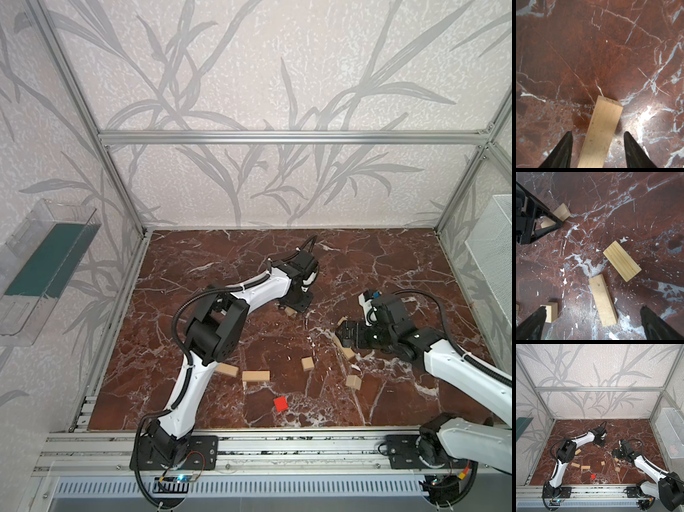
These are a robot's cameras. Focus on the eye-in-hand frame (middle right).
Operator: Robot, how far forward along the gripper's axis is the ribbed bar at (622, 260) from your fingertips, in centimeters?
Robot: 7.2 cm
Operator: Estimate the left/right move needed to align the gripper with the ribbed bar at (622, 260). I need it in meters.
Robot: Right: 0.050 m
